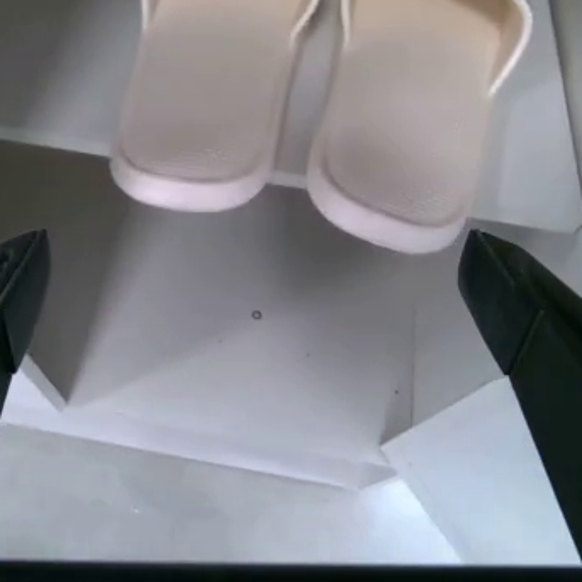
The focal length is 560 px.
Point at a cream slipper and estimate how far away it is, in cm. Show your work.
Pixel: (436, 22)
Endpoints: (331, 90), (487, 121)
Size in pixels = √((487 - 331)² + (121 - 90)²) = 159 px
Actual size ≈ 7.1 cm
Depth = focal length × actual size / size in pixels = 560 × 7.1 / 159 = 25.0 cm
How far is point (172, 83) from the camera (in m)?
0.253
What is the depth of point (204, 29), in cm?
26.3
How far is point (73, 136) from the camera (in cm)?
26.5
